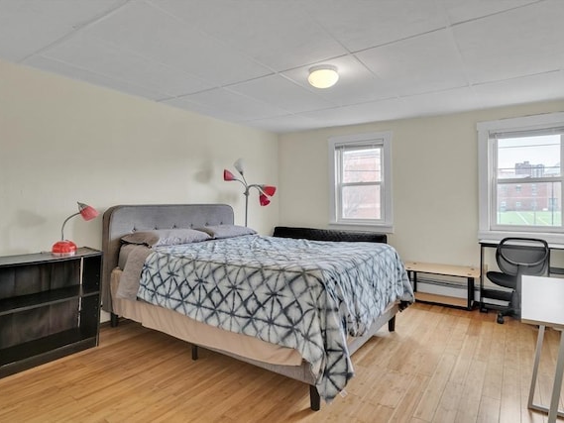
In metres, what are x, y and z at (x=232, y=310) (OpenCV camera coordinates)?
(-0.33, 0.66, 2.27)

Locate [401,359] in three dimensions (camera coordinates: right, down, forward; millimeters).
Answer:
(952, 1173, 2715)

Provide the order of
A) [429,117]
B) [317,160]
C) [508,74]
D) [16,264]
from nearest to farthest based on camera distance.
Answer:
1. [16,264]
2. [508,74]
3. [429,117]
4. [317,160]

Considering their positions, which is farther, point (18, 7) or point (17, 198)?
point (17, 198)

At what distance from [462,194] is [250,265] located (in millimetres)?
3194

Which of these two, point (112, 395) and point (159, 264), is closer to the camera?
point (112, 395)

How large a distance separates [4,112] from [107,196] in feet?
3.45

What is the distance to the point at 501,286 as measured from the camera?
150 inches

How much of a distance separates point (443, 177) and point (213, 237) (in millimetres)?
2988

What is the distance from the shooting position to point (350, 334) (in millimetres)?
2178

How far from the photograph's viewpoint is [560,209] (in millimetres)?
3802

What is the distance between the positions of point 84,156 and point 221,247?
5.06 feet

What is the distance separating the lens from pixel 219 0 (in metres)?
1.85

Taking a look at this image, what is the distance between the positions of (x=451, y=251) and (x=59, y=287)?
4326mm

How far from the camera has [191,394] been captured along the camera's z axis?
7.29 ft

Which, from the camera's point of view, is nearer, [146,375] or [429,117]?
[146,375]

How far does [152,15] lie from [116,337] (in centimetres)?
268

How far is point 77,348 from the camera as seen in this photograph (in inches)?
109

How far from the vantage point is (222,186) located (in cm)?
469

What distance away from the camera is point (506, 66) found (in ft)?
9.16

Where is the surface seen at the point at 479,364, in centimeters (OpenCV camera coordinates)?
(151, 117, 262)

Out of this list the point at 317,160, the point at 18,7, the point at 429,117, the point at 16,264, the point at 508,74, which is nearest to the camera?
the point at 18,7

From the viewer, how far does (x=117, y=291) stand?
3041 mm
